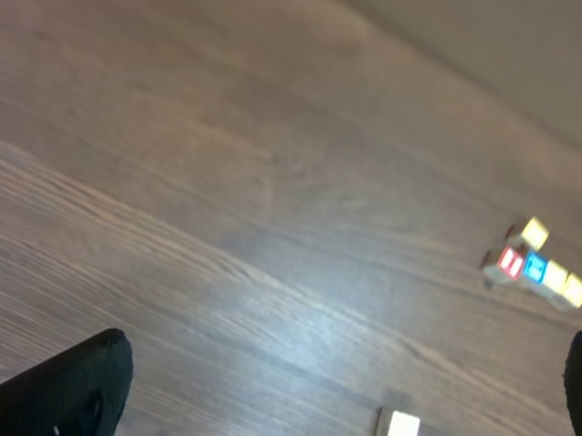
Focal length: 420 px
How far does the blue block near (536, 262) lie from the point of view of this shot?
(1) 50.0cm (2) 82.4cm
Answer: (1) 50.0cm
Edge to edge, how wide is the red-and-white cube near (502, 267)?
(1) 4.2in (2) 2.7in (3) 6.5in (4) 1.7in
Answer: (4) 1.7in
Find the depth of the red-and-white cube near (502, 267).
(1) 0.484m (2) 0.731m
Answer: (1) 0.484m
